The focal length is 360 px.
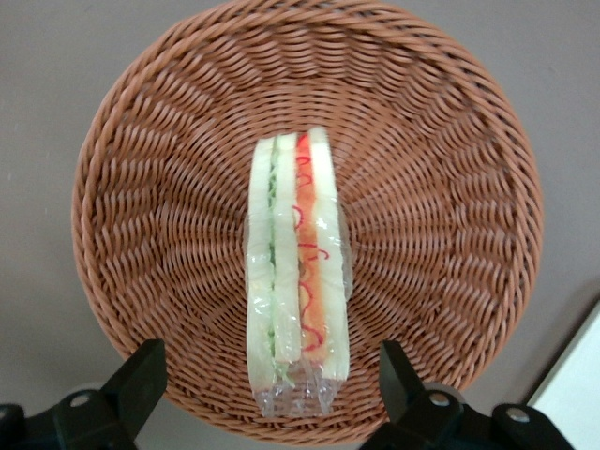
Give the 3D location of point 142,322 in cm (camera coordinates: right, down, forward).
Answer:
(-11.4, 6.7, 25.9)

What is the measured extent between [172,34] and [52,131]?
5.51 inches

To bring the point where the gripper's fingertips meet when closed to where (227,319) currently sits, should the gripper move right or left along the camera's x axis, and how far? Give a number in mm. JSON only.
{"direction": "left", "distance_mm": 47}

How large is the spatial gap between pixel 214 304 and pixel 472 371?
190mm

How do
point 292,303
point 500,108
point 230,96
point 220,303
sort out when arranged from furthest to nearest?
point 220,303 > point 230,96 > point 500,108 > point 292,303

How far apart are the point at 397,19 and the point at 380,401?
0.817 feet

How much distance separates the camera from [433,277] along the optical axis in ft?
0.885

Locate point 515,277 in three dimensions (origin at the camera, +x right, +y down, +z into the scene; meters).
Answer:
(0.131, 0.029, 0.223)

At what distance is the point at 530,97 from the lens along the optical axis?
253 mm

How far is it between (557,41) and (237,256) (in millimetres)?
267

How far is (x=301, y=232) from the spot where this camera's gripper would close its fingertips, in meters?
0.054

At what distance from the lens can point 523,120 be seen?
257 millimetres

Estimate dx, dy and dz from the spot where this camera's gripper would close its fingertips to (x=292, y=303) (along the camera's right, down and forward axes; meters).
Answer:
(0.008, -0.019, 0.002)

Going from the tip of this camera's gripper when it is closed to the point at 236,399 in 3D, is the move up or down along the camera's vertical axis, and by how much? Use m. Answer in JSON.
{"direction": "down", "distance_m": 0.074}

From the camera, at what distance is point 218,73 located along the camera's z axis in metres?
0.232

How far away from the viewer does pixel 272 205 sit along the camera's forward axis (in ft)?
0.600

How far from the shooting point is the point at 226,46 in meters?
0.214

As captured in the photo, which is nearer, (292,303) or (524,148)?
(292,303)

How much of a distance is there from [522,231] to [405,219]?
2.97 inches

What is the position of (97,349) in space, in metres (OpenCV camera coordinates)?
(-0.177, 0.103, 0.312)

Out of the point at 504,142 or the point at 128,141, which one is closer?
the point at 504,142

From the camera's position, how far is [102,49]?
25.8 centimetres

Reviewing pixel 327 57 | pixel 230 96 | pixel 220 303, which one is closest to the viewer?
pixel 327 57

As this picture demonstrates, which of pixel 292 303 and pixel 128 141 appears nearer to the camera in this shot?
pixel 292 303

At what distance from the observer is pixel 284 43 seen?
0.219 meters

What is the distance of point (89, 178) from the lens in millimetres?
223

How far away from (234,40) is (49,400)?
34.5 cm
